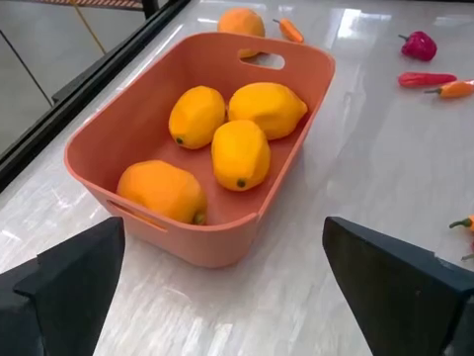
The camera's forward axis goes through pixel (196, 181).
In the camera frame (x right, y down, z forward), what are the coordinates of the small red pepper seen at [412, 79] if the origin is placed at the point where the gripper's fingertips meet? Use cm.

(21.9, -12.6, 22.7)

